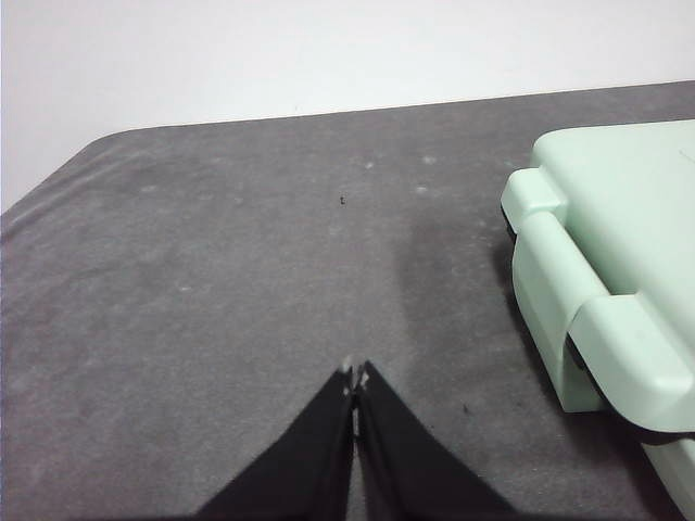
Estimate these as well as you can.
If I'm looking through this camera, how far away is pixel (219, 470)?
The camera is 9.5 inches from pixel (219, 470).

Camera-to-pixel (538, 112) range?
I'd say 24.4 inches.

Which is nearer to us in this shot, pixel (30, 89) or pixel (47, 214)?
Pixel (47, 214) is closer to the camera.

Are the camera and pixel (297, 472) separated by more than 2 inches?
Yes.

Distance from camera to pixel (320, 299) minus distance to pixel (136, 493): what is it?
I'd say 4.3 inches.

How far are pixel (30, 89) and pixel (297, 472) from each other?
It comes to 31.0 inches.

Please estimate how far pixel (219, 470) lies from pixel (320, 299).
They're about 5.3 inches apart.

Pixel (538, 112) from pixel (47, 214), distance?
About 22.5 inches, straight-line.

